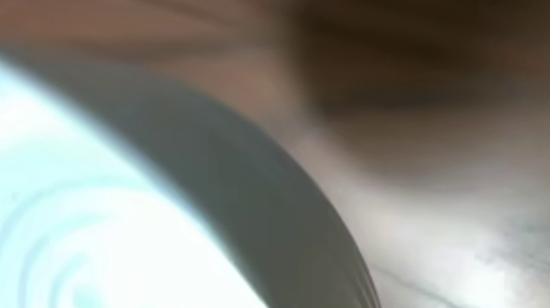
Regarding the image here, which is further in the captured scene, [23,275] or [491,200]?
[491,200]

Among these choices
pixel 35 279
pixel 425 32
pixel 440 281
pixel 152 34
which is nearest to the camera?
pixel 35 279

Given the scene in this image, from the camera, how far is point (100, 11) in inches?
8.68

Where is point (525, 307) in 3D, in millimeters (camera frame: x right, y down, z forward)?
(77, 48, 175)

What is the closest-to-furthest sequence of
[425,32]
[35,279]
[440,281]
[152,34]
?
[35,279] < [425,32] < [440,281] < [152,34]

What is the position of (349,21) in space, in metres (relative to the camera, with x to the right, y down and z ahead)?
(0.023, -0.039, 0.177)

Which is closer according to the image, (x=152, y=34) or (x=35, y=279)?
(x=35, y=279)

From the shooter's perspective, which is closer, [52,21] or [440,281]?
[440,281]

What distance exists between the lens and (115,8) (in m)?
0.217

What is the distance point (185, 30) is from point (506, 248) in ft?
0.410

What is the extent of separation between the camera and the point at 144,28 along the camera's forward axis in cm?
21.3

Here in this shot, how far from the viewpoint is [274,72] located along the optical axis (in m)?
0.194

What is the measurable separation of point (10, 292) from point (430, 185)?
0.371 ft

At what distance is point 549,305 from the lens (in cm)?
17.1

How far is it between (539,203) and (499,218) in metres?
0.013

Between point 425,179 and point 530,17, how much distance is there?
0.057 m

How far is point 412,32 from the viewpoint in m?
0.168

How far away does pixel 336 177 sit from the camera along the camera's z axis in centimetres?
19.4

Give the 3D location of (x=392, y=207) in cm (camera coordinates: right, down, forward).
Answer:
(3.8, 1.7, 18.7)

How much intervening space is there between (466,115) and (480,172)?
0.058ft

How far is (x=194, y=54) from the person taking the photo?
0.207 meters

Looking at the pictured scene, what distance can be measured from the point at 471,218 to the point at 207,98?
9.6 centimetres

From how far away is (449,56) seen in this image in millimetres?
165
